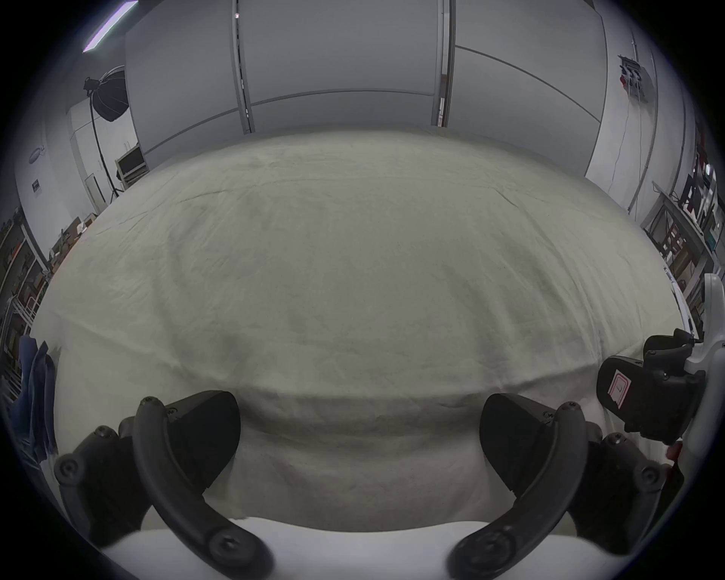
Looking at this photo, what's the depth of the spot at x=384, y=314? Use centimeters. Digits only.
9.9
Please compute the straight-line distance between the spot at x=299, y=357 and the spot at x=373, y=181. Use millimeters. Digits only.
171
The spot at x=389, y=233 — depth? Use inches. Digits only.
5.3
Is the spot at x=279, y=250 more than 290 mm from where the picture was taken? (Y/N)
N
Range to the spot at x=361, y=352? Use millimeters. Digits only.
88
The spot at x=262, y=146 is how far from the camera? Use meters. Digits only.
0.330
